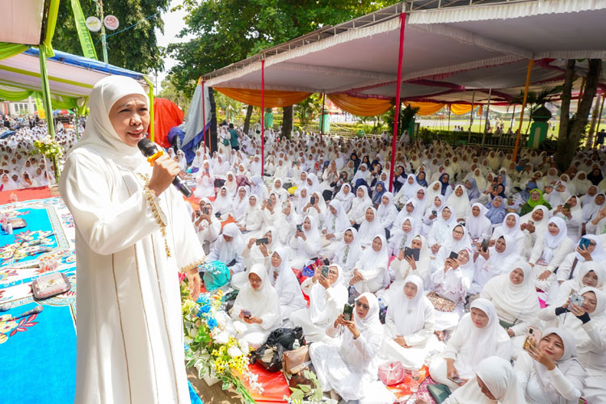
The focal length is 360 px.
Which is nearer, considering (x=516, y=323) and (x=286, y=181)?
(x=516, y=323)

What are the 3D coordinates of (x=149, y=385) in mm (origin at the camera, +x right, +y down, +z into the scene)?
(-584, 695, 1359)

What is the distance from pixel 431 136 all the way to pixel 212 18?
13905 millimetres

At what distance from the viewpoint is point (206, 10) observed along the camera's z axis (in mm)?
14156

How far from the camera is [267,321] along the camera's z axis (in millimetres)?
3635

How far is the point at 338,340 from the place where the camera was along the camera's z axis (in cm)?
327

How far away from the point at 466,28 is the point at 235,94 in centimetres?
954

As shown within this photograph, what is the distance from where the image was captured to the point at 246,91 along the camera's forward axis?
13.4 meters

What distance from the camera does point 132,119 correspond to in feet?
4.17

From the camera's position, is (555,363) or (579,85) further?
(579,85)

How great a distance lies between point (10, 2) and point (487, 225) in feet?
22.5

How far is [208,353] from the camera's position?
9.27 ft

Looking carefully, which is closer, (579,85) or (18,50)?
(18,50)

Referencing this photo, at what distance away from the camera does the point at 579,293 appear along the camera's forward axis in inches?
125

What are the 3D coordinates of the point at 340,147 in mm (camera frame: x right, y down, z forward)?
(1524, -2212, 14523)

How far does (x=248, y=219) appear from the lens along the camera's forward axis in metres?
6.96

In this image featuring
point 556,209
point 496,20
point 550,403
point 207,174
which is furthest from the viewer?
point 207,174

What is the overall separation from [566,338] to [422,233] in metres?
3.83

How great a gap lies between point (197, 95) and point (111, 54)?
8.61 m

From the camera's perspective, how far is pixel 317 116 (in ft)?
107

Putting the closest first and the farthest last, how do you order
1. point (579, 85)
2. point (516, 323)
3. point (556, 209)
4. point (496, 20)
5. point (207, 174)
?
point (516, 323) < point (496, 20) < point (556, 209) < point (207, 174) < point (579, 85)

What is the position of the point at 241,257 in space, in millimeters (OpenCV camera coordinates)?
(-913, 828, 5359)

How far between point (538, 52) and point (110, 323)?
8.81 m
